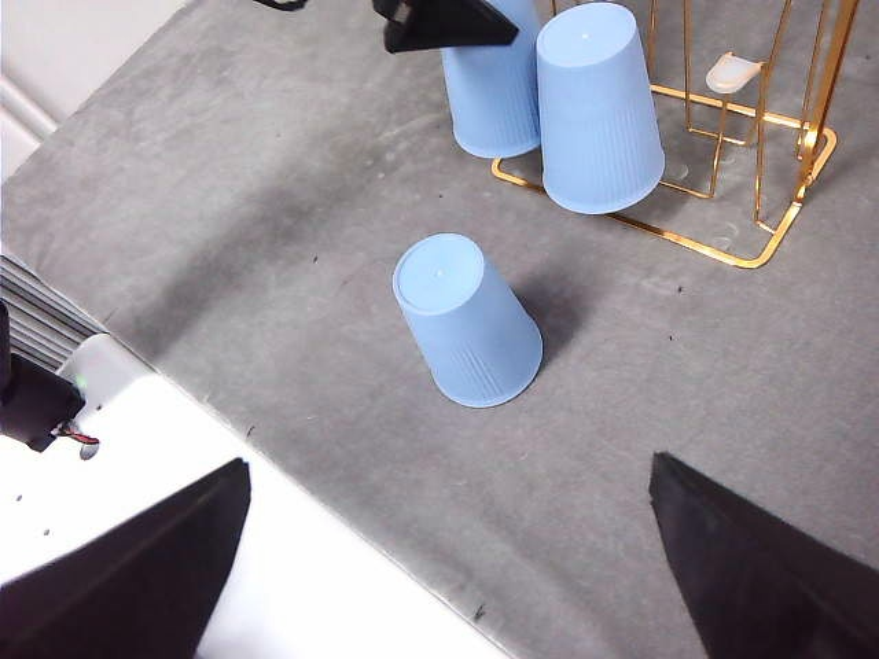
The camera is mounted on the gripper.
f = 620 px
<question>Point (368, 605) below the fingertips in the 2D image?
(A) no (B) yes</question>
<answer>B</answer>
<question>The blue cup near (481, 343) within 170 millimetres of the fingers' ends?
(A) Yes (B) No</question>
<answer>B</answer>
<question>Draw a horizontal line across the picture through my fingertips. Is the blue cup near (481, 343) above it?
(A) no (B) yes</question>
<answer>B</answer>
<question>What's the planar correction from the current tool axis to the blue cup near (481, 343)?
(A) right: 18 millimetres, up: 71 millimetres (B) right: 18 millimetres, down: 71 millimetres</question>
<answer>B</answer>
